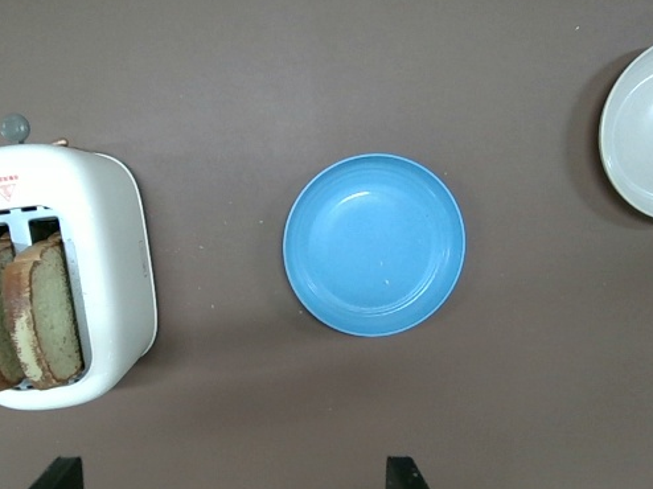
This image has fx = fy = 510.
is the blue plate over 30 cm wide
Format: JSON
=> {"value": false}
